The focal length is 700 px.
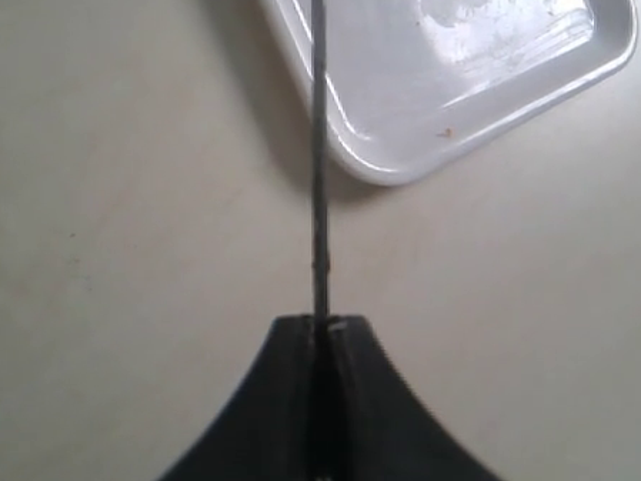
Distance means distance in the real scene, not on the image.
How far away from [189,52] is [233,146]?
0.033 m

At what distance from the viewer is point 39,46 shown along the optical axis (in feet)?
0.637

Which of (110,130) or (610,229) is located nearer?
(110,130)

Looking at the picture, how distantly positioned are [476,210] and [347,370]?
0.191 m

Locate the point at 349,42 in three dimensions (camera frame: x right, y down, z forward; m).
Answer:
(0.010, -0.071, 0.247)

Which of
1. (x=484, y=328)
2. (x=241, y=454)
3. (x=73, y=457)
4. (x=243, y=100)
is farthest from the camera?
(x=484, y=328)

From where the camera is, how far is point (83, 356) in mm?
194

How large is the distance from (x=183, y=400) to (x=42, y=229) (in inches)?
2.48

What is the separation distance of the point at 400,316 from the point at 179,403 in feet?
0.279

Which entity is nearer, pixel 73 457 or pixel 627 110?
pixel 73 457

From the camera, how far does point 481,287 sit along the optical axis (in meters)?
0.275

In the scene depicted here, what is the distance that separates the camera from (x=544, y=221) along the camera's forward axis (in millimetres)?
297

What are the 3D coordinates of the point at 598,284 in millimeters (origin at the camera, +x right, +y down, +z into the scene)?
(121, 19, 311)

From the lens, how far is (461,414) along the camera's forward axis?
264 millimetres

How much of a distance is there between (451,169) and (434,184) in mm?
11

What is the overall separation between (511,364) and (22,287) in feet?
0.596

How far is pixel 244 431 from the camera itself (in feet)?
0.270

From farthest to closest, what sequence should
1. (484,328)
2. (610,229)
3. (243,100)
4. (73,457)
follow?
(610,229) > (484,328) > (243,100) > (73,457)

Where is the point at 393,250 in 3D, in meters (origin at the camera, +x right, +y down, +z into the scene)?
(0.026, 0.003, 0.253)

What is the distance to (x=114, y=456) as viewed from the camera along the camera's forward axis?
0.643ft

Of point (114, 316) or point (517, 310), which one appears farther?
point (517, 310)

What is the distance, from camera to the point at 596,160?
31.8 centimetres

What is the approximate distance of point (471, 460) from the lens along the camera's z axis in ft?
0.254
